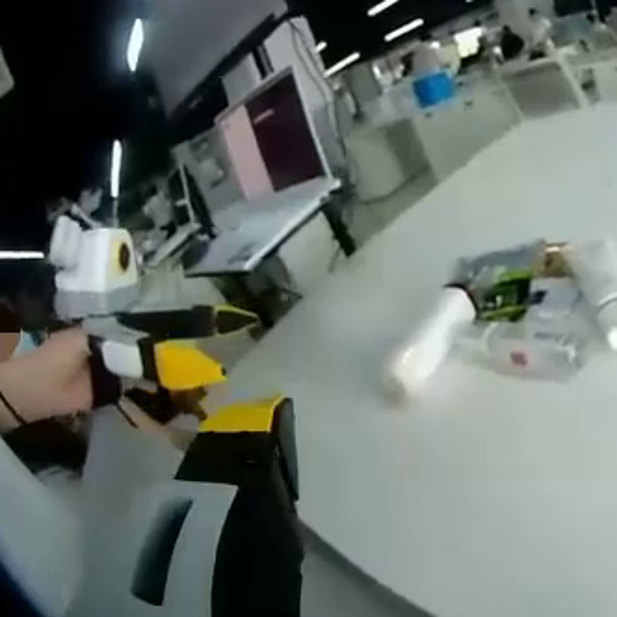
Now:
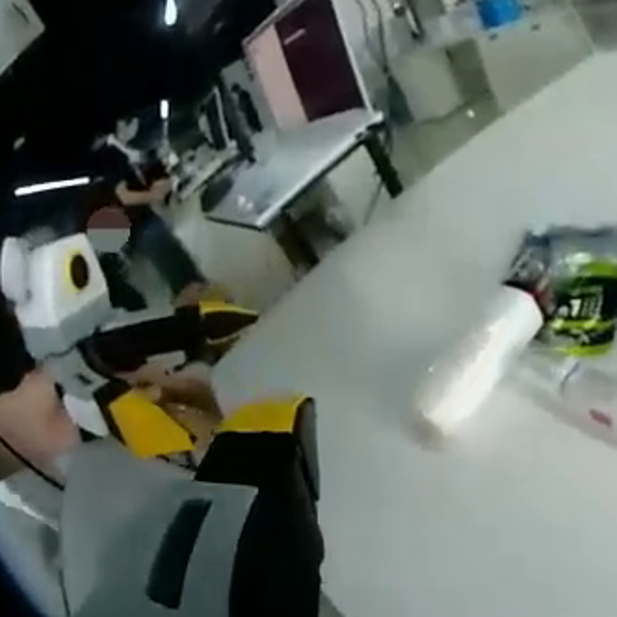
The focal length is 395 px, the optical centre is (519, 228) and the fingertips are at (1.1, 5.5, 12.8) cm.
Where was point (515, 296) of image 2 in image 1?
[454, 294]
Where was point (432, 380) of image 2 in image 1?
[397, 350]
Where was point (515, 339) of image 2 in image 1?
[457, 321]
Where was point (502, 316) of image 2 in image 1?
[446, 308]
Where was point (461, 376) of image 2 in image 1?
[419, 348]
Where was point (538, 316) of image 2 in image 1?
[471, 308]
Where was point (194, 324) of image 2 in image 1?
[208, 318]
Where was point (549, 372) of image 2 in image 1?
[479, 334]
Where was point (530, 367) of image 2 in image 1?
[467, 335]
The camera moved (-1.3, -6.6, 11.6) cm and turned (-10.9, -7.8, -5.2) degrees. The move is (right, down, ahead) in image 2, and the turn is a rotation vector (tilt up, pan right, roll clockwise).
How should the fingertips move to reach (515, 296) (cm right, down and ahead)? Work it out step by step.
Same point in image 1: (454, 294)
Lens distortion: small
Without the rotation = (454, 294) rotated by (10.9, 7.8, 5.2) degrees = (507, 214)
Parallax in y = 214 - 296 = -82 px
Pixels from centre = 214 - 228 = -14 px
Depth = (focal length * move down - pixels from centre * move ahead) / parallax = (395 * (-6.6) - (-14) * 11.6) / (-82) = (-2607 - (-162.4)) / (-82) = -2444.6 / (-82) = 29.8 cm
Right of the camera = (x - centre x) * depth / focal length = (515 - 519) * 29.8 / 395 = -0.3 cm
Down from the camera = (y - centre y) * depth / focal length = (296 - 228) * 29.8 / 395 = 5.1 cm
Offset = (right, down, depth) - fingertips = (-0.3, 5.1, 29.8) - (1.1, 5.5, 12.8) = (-1.4, -0.4, 17.0) cm
Is that point where the fingertips would close? no
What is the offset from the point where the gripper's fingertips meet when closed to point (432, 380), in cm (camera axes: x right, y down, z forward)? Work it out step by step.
Same point in image 1: (397, 350)
Lens distortion: large, but it mostly cancels out here
Without the rotation = (397, 350) rotated by (10.9, 7.8, 5.2) degrees = (451, 261)
Parallax in y = 261 - 380 = -119 px
Pixels from centre = 261 - 228 = 33 px
Depth = (focal length * move down - pixels from centre * move ahead) / parallax = (395 * (-6.6) - 33 * 11.6) / (-119) = (-2607 - 382.8) / (-119) = -2989.8 / (-119) = 25.1 cm
Right of the camera ~ -6.0 cm
Down from the camera ~ 10.4 cm
Offset = (right, down, depth) - fingertips = (-6.0, 10.4, 25.1) - (1.1, 5.5, 12.8) = (-7.1, 4.9, 12.3) cm
Is that point where the fingertips would close? no
